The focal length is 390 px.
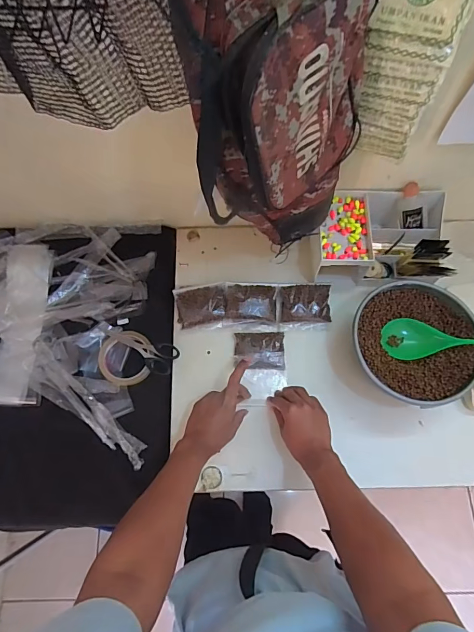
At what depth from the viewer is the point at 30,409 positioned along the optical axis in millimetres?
645

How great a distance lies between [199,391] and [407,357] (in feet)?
1.15

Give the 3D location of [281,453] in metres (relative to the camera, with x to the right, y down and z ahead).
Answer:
(0.073, 0.228, 0.633)

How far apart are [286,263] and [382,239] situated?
7.65 inches

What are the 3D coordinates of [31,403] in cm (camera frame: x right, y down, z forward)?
(-34.9, 14.9, 64.9)

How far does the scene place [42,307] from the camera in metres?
0.70

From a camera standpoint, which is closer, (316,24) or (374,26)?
(316,24)

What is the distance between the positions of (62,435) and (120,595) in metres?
0.38

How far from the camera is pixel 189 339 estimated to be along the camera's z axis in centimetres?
70.5

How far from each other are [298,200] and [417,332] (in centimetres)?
28.6

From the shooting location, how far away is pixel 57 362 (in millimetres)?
629

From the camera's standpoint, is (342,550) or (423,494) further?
(423,494)

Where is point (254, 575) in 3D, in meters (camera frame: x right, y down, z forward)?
(0.021, 0.305, 0.447)

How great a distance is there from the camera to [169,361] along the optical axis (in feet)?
2.21

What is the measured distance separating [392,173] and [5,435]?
0.78 meters

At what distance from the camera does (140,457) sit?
61.3 cm

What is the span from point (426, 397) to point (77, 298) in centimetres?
61.3

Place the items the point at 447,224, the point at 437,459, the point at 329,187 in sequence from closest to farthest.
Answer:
the point at 329,187
the point at 437,459
the point at 447,224

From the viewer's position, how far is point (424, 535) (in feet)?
4.23

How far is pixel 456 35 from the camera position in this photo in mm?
390

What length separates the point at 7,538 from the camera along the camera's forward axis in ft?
3.70

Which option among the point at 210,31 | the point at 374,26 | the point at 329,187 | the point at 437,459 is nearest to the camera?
the point at 210,31
